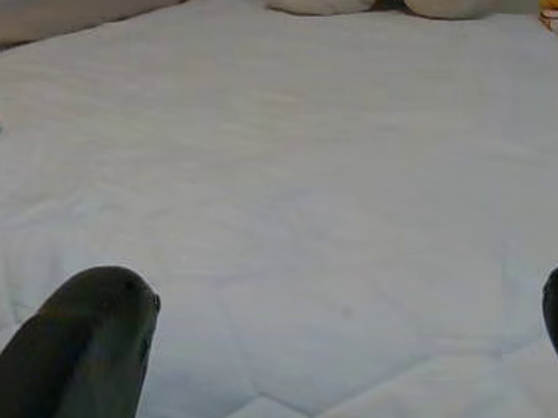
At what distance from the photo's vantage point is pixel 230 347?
1.233ft

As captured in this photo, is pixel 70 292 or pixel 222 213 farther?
pixel 222 213

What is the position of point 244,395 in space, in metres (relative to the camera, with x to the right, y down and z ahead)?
(-0.020, 0.109, 0.355)

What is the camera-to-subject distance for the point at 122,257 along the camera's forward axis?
1.477ft

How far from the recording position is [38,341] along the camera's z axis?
74 mm

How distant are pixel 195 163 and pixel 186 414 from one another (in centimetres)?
29.5

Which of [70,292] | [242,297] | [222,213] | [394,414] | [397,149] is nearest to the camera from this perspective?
[70,292]

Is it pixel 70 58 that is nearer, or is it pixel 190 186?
pixel 190 186

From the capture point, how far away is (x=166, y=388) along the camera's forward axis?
36.5 centimetres

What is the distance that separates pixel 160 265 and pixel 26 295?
0.303 feet

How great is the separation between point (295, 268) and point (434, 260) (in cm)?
10.0

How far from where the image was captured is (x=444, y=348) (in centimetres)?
36.3

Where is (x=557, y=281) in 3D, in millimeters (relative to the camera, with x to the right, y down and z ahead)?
(45, 12, 98)

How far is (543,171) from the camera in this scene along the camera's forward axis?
57.8cm

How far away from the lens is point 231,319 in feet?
1.289

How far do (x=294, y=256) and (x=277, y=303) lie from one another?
0.056 metres

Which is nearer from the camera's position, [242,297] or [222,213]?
[242,297]

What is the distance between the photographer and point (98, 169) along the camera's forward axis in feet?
1.927

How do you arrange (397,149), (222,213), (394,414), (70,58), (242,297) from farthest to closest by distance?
1. (70,58)
2. (397,149)
3. (222,213)
4. (242,297)
5. (394,414)

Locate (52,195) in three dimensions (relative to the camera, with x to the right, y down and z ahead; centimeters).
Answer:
(-19.2, -1.1, 53.8)

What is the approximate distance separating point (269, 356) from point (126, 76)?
0.605 meters

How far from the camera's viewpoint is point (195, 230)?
48.5 cm

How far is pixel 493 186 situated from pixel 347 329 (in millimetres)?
244
